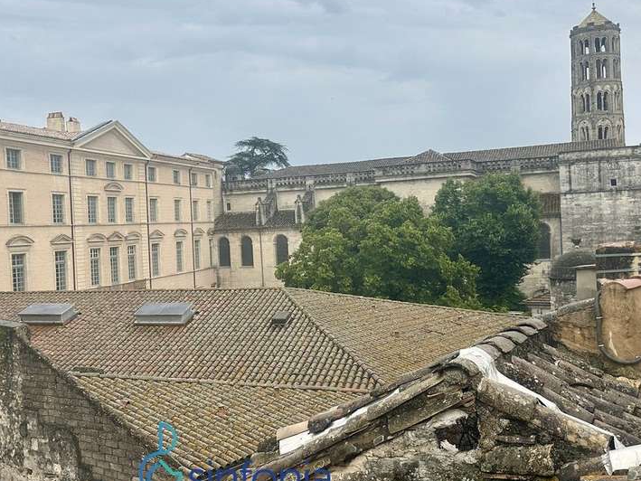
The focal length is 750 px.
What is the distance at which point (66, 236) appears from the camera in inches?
1585

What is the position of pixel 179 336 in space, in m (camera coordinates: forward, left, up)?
(18.52, 3.53, -2.41)

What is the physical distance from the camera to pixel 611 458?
4.12 metres

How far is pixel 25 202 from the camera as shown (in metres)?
37.1

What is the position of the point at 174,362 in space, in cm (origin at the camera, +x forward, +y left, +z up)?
(1700, 334, -280)

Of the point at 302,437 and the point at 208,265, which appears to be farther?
the point at 208,265

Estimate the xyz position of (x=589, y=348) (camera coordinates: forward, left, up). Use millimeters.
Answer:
(7850, -2669, -1082)

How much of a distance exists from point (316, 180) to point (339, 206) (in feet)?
53.0

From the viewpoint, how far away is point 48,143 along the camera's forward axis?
3812 cm

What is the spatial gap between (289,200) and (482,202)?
702 inches

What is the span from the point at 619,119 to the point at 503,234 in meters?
33.1

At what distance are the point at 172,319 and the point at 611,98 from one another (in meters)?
59.9

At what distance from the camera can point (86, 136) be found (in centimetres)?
4114

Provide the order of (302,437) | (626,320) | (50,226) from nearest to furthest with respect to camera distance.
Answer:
(302,437)
(626,320)
(50,226)

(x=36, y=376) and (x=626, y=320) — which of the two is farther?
(x=36, y=376)

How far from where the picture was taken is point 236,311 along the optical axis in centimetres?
1993

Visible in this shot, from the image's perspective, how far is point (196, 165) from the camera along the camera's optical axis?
55.8 metres

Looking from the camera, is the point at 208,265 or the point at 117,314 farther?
the point at 208,265

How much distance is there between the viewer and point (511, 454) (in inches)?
167

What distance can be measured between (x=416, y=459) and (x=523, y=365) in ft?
5.49

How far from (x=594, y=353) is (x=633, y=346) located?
14.0 inches

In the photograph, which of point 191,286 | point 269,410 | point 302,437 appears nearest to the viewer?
point 302,437

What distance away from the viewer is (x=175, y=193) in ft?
174
